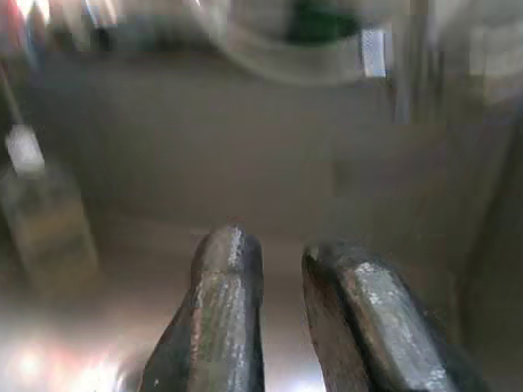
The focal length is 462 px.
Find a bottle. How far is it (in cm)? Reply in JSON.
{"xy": [42, 213], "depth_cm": 46.5}
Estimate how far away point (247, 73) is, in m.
0.417
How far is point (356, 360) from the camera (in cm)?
6.5
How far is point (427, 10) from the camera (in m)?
0.242
